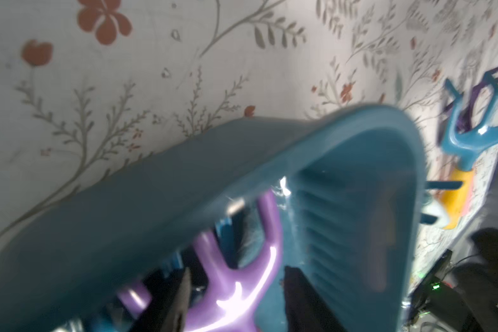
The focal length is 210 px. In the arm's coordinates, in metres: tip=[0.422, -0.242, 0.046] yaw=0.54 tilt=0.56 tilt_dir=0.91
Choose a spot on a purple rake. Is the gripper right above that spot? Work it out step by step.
Purple rake: pixel (235, 301)
Where the gripper would land: (218, 257)
Offset right in the picture: about 0.008 m
Offset up in the picture: about -0.026 m
Picture right, in the arm's axes = (cos(yaw), sin(yaw)) = (cos(0.54), sin(0.54)) = (0.858, 0.514)
Picture up, in the arm's axes = (-sin(yaw), cos(yaw)) = (-0.514, 0.858)
Move = offset right * picture right + offset up * picture up = 0.008 * (0.858, 0.514) + (-0.026) * (-0.514, 0.858) = (0.020, -0.018) m
Target = tip + move = (0.422, -0.242) + (0.020, -0.018) = (0.442, -0.260) m
Distance to move = sqrt(0.020^2 + (-0.018)^2) = 0.027 m
Lined up (within 0.02 m)? 0.027 >= 0.02, so no
